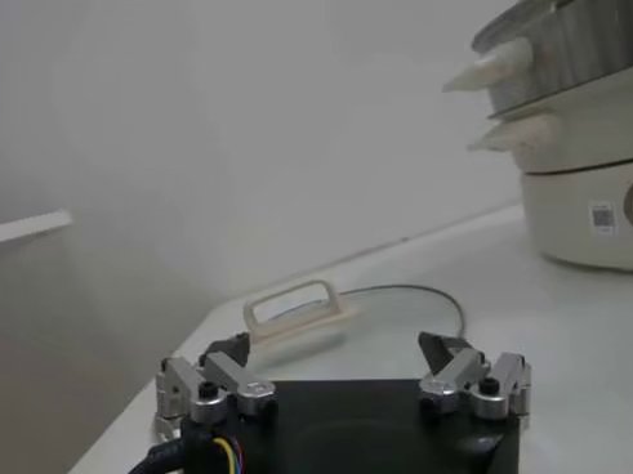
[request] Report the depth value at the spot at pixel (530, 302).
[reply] 34.2 centimeters
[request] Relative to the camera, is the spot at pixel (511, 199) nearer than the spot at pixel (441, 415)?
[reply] no
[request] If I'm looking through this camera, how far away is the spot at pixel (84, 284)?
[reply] 74.9 centimeters
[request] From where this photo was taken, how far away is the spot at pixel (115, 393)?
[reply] 78.4 centimeters
